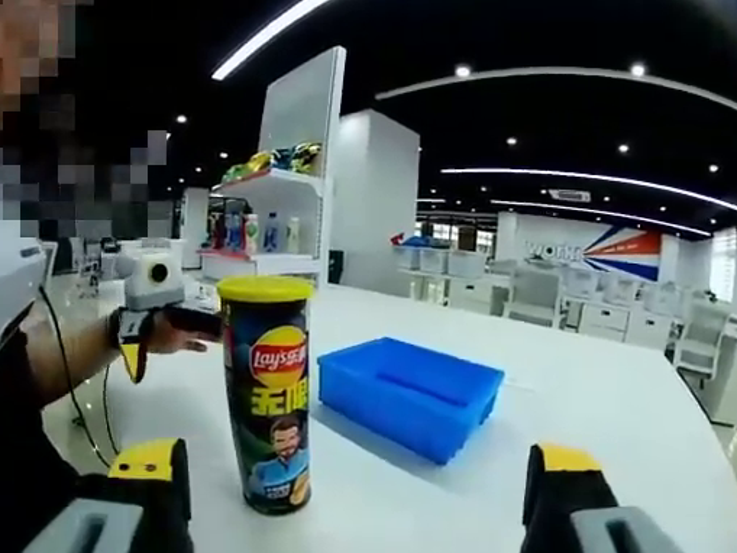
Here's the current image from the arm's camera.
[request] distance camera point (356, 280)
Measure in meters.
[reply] Roughly 3.07 m.
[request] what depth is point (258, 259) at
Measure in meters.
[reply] Roughly 1.20 m.
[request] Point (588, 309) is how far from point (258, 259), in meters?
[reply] Roughly 2.31 m.
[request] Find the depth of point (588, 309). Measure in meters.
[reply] Roughly 1.93 m.
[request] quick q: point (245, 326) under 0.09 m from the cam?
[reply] No.
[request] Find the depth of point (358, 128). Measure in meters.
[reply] Roughly 3.09 m.
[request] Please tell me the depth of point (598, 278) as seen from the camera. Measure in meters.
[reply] Roughly 1.89 m.
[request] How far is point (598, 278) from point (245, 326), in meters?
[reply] Roughly 2.54 m.
